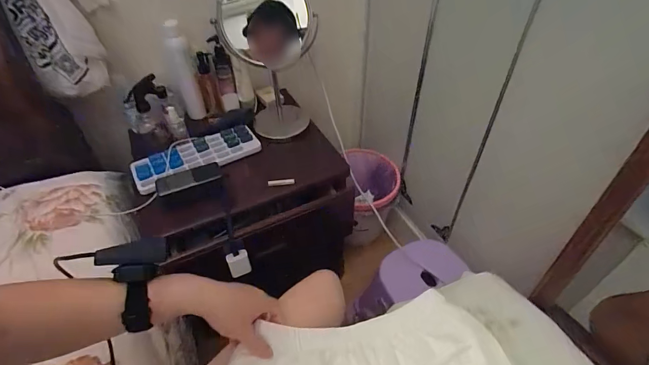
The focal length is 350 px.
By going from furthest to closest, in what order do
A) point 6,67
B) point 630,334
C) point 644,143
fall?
point 6,67, point 630,334, point 644,143

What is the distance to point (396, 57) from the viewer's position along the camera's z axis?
124.0cm

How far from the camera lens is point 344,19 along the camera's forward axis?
3.106 ft

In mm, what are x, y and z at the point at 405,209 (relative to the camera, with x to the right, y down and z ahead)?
(283, 93, 1235)

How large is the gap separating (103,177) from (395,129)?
1.19 metres

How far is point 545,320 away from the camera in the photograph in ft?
1.82

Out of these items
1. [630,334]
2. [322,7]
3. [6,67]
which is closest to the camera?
[630,334]

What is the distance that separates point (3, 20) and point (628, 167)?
1.02 metres

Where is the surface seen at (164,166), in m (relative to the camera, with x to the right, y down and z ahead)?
(-0.363, -0.036, 0.801)

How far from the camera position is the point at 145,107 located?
86.2 centimetres

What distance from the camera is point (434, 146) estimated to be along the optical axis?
1.10 metres

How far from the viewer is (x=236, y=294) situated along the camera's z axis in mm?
435

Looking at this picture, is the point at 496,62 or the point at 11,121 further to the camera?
the point at 496,62

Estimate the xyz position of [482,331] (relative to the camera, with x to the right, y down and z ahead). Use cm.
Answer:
(23.2, 21.8, 51.7)

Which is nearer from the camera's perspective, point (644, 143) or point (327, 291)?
point (644, 143)

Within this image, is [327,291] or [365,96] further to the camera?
[365,96]

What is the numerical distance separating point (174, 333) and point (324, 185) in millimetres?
432

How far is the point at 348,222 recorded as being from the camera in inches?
35.91

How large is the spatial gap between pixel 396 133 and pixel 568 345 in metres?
1.21

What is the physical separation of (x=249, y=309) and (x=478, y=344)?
12.93 inches

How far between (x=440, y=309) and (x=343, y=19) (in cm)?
76.5

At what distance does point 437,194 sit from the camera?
119.0cm

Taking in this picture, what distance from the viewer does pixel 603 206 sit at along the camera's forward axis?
469 millimetres
